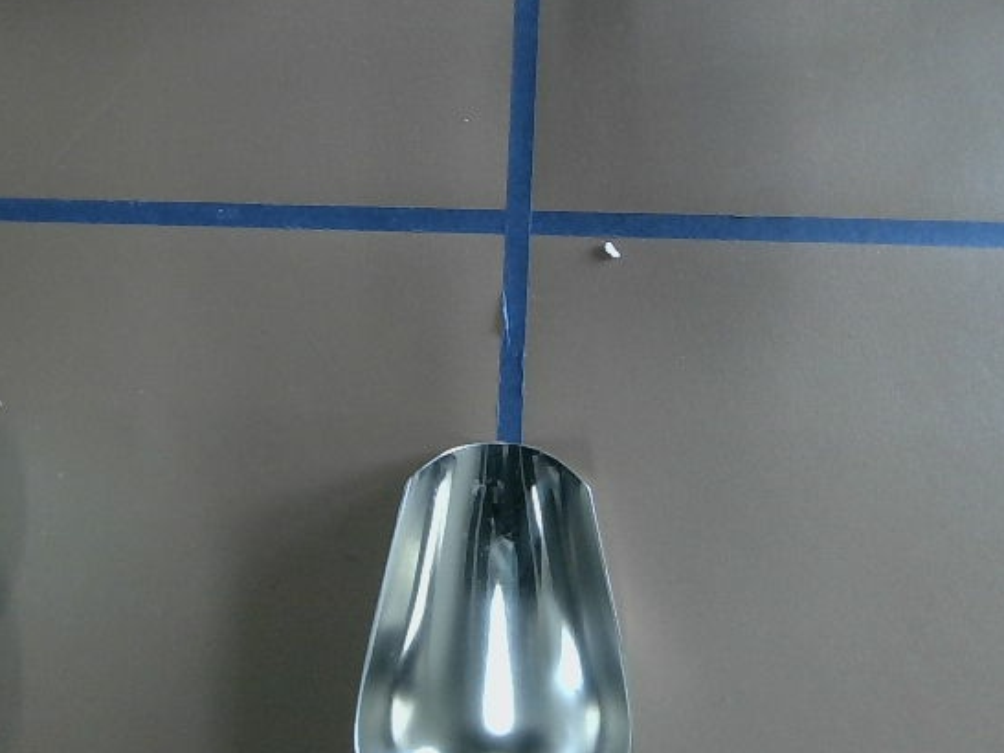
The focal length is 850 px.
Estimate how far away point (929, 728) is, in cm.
32.9
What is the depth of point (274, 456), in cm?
34.7
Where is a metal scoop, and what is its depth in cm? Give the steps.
Position in the image: (441, 689)
Edges: (379, 605), (612, 605)
Size in pixels = 612 - 379 = 233 px
Actual size ≈ 8.8 cm
Depth = focal length * actual size / size in pixels = 850 * 8.8 / 233 = 32.1 cm
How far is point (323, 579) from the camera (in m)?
0.344
